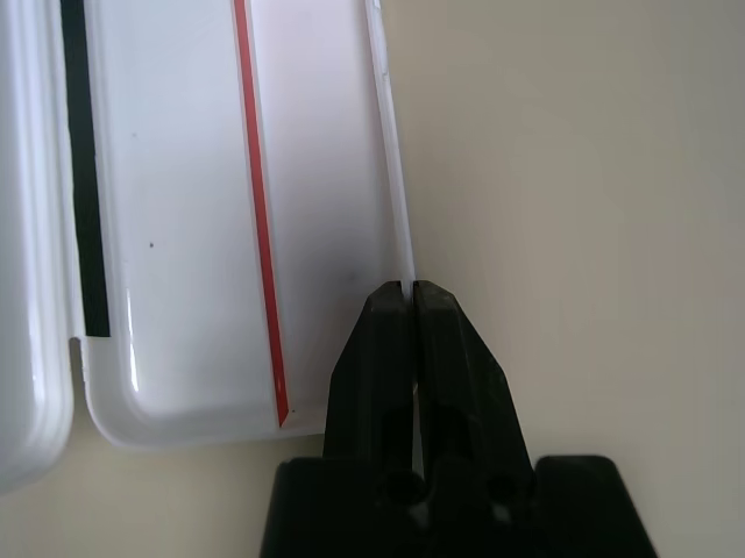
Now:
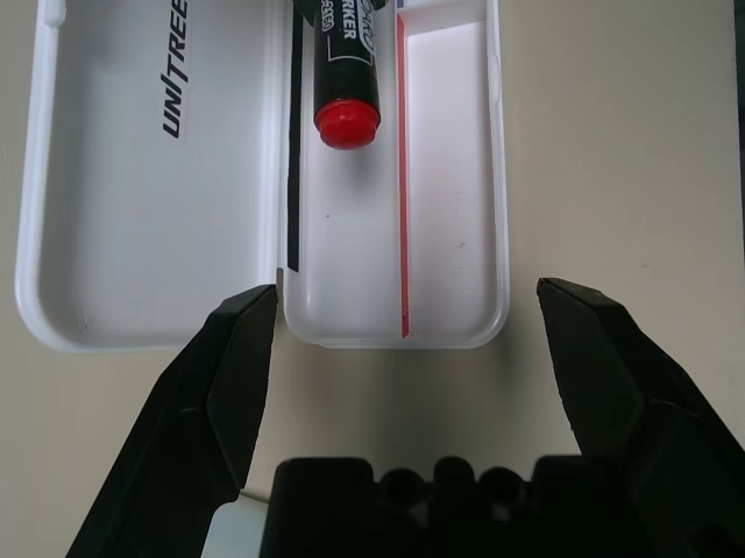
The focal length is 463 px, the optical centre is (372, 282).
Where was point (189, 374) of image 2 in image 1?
on the gripper
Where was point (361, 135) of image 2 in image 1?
moved
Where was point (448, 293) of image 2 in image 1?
hidden
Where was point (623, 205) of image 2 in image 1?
out of view
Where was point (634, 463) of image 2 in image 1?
on the gripper
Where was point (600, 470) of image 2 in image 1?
on the gripper
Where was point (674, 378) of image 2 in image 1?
on the gripper
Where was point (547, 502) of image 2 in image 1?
on the gripper
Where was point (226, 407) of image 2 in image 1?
on the gripper
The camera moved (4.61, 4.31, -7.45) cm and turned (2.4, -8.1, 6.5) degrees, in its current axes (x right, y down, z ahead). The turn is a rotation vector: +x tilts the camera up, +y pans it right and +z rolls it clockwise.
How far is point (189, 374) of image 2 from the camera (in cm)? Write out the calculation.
Same point in image 1: it moves with the camera, so can't triangulate
Estimated depth ≈ 8.4 cm
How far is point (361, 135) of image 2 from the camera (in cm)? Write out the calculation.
Same point in image 1: it moved, so can't triangulate
Estimated depth ≈ 15.1 cm
